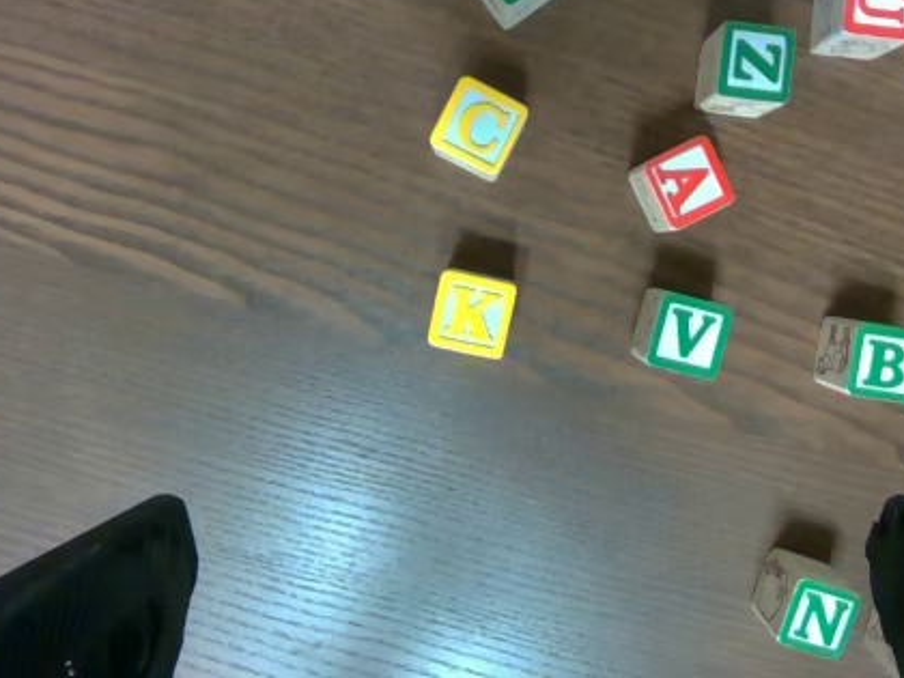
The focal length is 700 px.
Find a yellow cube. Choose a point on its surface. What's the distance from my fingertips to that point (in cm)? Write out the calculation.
Where the fingertips would meet: pixel (519, 538), depth ≈ 9.5 cm
Yellow cube: pixel (481, 125), depth ≈ 27.0 cm
Forward = object depth − fingertip depth = 27.0 − 9.5 = 17.5 cm
Right of the fingertips ≈ -1.7 cm
Down from the fingertips ≈ -9.7 cm
Total distance = √(forward² + right² + down²) = √(17.5² + (-1.7)² + (-9.7)²) = 20.1 cm
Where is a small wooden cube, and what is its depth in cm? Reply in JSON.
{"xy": [806, 599], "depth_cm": 28.9}
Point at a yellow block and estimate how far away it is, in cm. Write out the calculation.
Pixel: (474, 300)
Edges: (464, 351), (480, 276)
Size in the image = √((480 − 464)² + (351 − 276)²) = 77 px
Physical size ≈ 3.0 cm
Depth = focal length × physical size / size in the image = 700 × 3.0 / 77 = 27.3 cm
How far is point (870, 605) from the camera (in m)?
0.324
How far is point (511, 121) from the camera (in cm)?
27.0
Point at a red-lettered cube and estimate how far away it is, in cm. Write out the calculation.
Pixel: (681, 184)
Edges: (665, 153), (699, 220)
Size in the image = √((699 − 665)² + (220 − 153)²) = 75 px
Physical size ≈ 3.0 cm
Depth = focal length × physical size / size in the image = 700 × 3.0 / 75 = 28.0 cm
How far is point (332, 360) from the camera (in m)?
0.301
